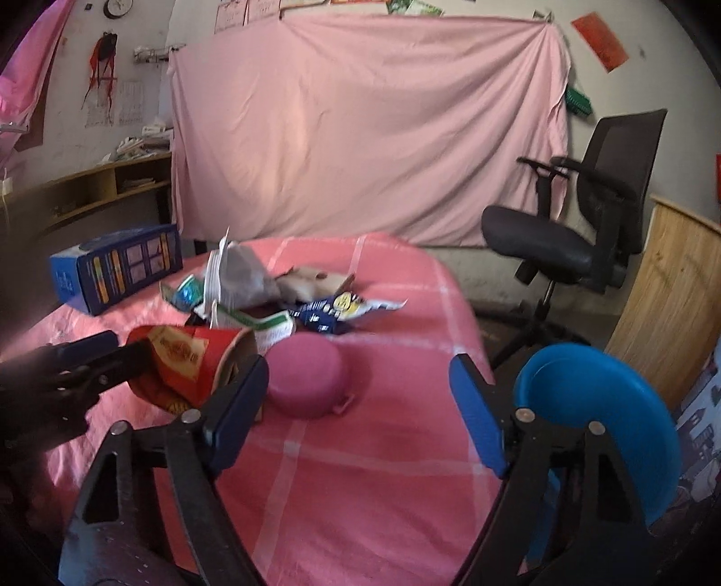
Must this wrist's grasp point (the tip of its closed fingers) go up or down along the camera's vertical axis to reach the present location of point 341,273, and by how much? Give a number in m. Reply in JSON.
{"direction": "up", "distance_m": 0.053}

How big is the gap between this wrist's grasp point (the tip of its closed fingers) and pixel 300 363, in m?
0.048

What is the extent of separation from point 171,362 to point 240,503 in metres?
0.092

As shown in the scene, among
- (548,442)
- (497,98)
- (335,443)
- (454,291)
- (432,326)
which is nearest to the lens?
(548,442)

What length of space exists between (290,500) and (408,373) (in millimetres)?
114

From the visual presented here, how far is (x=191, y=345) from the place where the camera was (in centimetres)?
14.9

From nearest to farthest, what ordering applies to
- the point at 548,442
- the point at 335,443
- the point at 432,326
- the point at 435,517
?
1. the point at 548,442
2. the point at 435,517
3. the point at 335,443
4. the point at 432,326

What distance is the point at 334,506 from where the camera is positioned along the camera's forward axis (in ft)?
0.343

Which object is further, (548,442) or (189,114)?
(189,114)

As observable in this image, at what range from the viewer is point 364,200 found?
1160 mm

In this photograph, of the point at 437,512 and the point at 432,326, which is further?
the point at 432,326

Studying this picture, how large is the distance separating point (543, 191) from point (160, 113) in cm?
200.0

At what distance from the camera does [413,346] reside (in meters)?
0.207

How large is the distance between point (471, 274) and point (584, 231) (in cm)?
64.1

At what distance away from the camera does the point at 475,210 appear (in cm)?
107.2

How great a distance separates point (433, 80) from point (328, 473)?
126.1 centimetres

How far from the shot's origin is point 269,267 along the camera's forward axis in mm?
339

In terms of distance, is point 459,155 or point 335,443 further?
point 459,155

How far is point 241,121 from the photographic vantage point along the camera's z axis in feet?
3.463

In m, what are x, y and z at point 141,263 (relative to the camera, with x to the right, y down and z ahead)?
(-0.294, -0.033, 0.296)

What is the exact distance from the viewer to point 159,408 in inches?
5.63

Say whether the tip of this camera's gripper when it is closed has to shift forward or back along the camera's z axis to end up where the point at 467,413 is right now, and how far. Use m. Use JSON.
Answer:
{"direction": "back", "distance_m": 0.043}

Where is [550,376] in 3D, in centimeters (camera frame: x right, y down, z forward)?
(24.0, 10.8, 26.4)

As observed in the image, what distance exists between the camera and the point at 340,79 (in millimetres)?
939

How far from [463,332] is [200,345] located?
207 mm

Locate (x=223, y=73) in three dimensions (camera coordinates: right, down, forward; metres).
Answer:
(-0.650, -1.056, 0.936)

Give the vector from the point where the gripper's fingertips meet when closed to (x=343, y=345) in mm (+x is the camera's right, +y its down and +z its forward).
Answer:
(-10, 7, 80)
